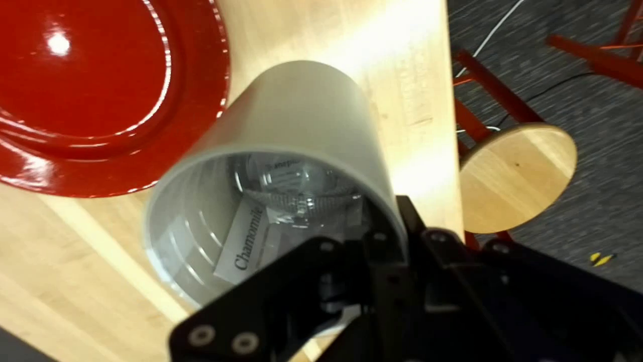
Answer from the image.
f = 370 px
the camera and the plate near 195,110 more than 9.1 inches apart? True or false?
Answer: True.
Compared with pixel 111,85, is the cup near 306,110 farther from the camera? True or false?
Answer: False.
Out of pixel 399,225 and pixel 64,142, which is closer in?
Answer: Pixel 399,225.
